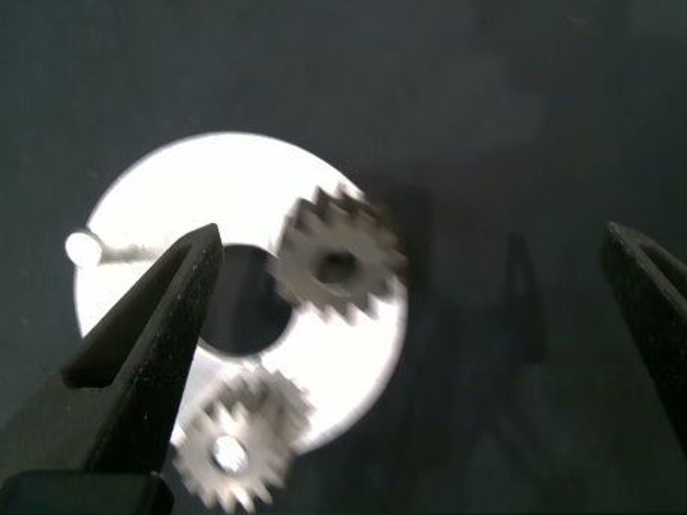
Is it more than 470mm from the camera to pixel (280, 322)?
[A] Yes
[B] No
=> B
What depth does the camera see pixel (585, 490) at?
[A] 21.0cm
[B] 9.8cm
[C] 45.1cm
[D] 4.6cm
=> A
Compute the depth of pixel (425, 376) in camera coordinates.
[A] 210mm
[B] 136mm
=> A
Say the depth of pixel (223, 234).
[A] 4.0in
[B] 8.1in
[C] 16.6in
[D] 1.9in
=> B
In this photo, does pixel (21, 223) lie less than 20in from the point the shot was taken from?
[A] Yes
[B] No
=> A
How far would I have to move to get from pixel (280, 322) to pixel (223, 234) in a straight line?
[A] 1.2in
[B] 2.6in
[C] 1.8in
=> C
